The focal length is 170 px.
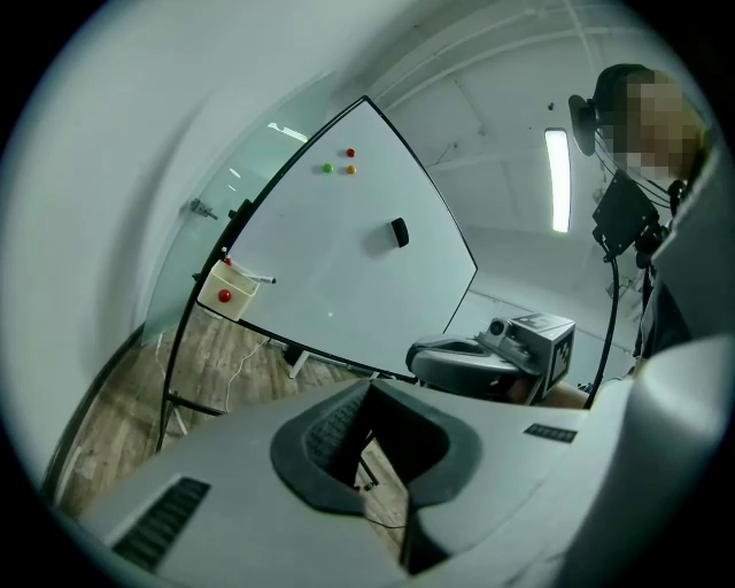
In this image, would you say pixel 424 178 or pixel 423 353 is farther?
pixel 424 178

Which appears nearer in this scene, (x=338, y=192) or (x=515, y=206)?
(x=338, y=192)

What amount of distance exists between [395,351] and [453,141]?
112.06 inches

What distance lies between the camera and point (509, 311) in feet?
8.090

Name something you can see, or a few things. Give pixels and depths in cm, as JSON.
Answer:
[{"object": "small cream tray", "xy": [225, 289], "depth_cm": 33.1}, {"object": "black eraser", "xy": [397, 233], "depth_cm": 62.8}, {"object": "whiteboard marker", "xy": [256, 278], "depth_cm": 43.2}]

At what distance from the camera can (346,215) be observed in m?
0.536

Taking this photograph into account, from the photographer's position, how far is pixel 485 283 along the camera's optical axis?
2834mm

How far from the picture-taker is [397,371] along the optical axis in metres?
0.932

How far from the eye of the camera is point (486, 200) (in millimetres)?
2417

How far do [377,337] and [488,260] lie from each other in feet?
10.664

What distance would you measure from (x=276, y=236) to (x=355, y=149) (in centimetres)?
38.4

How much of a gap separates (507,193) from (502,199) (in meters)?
0.151

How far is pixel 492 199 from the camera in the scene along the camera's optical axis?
2.321 meters

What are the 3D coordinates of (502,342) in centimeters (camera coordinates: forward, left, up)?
(16.1, -15.1, -5.6)

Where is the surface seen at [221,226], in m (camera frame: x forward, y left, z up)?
(0.923, 0.990, 0.449)

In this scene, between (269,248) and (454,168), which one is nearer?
(269,248)

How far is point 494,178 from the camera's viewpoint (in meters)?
1.968

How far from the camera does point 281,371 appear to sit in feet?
5.400
